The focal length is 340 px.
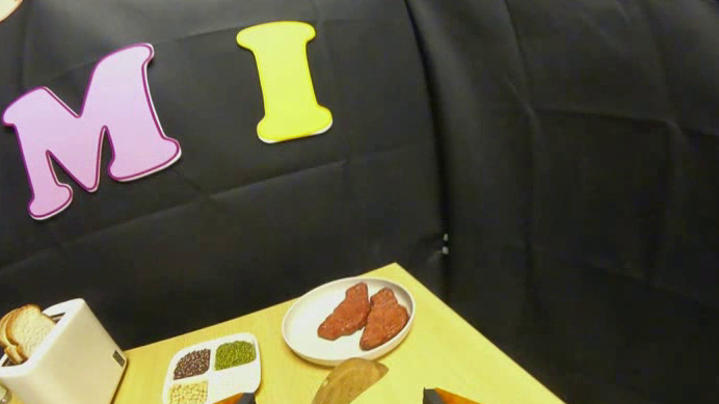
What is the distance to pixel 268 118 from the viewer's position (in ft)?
2.099

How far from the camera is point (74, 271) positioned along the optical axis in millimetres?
472

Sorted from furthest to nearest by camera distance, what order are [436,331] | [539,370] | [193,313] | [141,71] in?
[539,370], [193,313], [141,71], [436,331]

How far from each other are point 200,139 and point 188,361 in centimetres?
45.3

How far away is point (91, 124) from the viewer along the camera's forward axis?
0.468 metres

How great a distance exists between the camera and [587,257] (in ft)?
1.859

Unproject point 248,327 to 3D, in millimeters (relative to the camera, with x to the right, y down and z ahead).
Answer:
(-185, 235, 497)

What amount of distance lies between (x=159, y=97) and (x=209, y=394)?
0.588m

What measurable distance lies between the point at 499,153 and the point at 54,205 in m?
0.940

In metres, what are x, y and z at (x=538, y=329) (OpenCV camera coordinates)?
(0.446, 0.330, 0.672)

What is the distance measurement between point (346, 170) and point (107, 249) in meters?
0.536

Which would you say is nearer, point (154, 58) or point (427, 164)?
point (154, 58)

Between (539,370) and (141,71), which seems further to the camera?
(539,370)

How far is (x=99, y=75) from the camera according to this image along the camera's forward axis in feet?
1.508

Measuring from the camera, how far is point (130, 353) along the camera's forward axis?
1.510 ft

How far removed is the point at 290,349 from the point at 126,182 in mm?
458

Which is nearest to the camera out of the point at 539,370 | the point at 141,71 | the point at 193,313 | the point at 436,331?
the point at 436,331

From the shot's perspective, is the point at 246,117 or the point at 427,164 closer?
the point at 246,117

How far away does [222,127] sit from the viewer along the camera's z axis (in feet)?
1.962

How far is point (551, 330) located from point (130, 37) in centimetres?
117.9

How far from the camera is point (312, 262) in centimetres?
71.2

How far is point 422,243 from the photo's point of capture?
0.848 meters

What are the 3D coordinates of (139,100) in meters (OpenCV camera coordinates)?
(-0.407, -0.241, 0.510)
